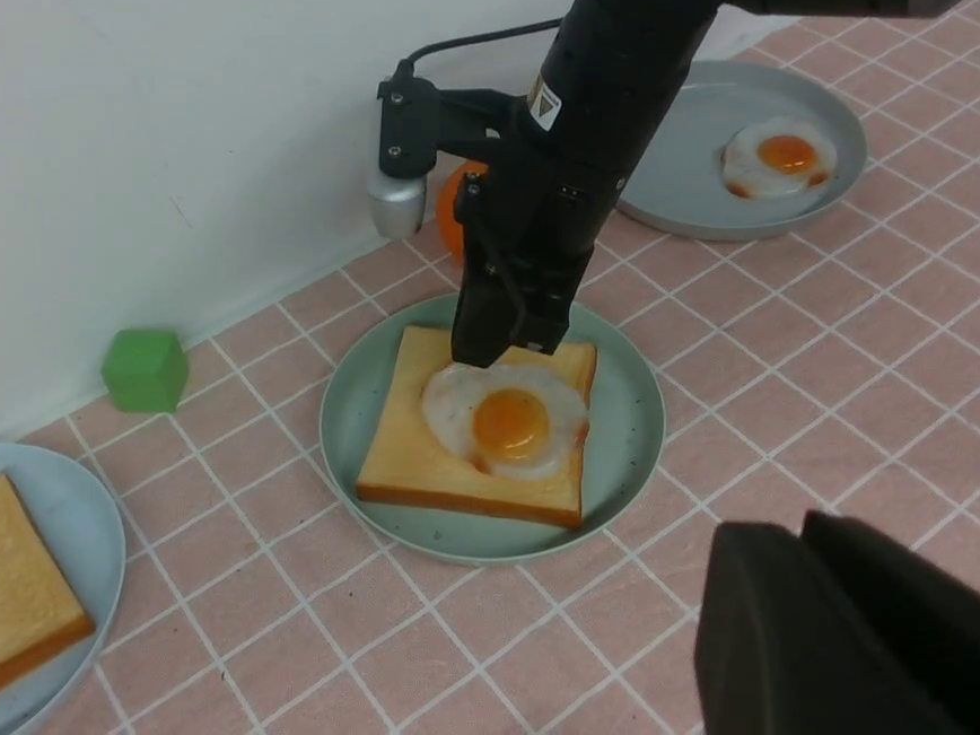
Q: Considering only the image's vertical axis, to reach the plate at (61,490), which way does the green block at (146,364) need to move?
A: Down
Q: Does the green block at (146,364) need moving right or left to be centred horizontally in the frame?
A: Right
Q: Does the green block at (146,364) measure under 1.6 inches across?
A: No
